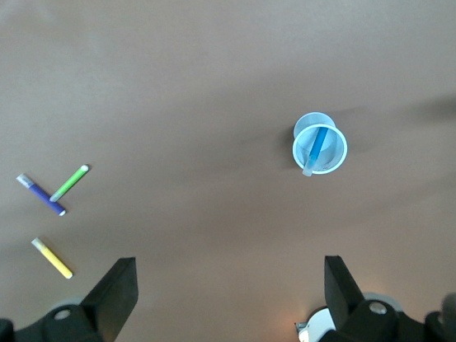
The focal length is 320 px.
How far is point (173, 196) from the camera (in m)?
0.708
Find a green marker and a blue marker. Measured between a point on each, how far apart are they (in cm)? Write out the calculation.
Green marker: at (83, 169), depth ~ 70.0 cm
Blue marker: at (23, 179), depth ~ 73.0 cm
Difference across the image ~ 15.9 cm
Depth difference = 73.0 - 70.0 = 3.0 cm
Straight-line distance = sqrt(difference across the image**2 + depth difference**2) = sqrt(15.9**2 + 3.0**2) = 16.2 cm
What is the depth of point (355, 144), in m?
0.624
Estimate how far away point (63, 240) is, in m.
0.783
